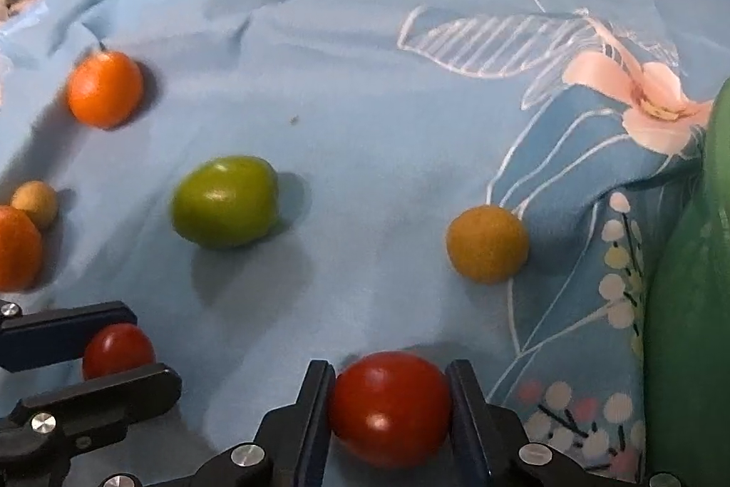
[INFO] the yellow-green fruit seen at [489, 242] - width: 0.03 m
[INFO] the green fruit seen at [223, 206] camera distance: 0.14 m
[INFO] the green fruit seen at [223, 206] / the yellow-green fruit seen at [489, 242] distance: 0.09 m
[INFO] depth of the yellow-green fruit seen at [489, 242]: 0.13 m
